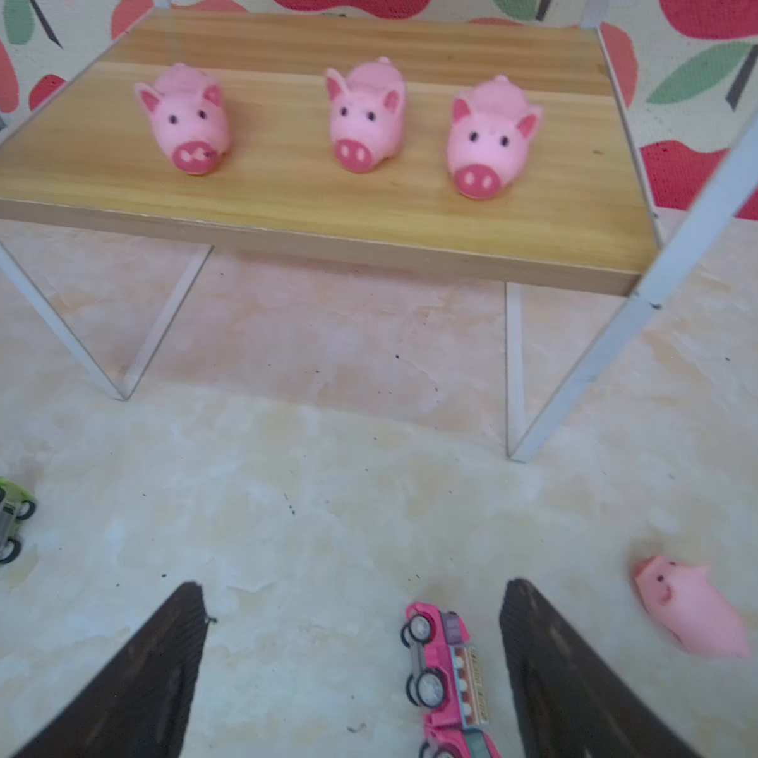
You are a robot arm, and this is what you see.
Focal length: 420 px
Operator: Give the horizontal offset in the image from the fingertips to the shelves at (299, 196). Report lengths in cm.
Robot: left by 2.3
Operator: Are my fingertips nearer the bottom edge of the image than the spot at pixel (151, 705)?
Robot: no
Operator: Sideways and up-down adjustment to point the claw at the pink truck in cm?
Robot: right by 4.2, down by 11.9
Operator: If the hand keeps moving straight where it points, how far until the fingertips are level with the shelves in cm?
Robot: 12.9
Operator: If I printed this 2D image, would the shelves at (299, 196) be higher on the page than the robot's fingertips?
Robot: yes
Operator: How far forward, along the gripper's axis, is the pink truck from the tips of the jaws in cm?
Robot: 5.9
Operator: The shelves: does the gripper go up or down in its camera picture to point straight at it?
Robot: up
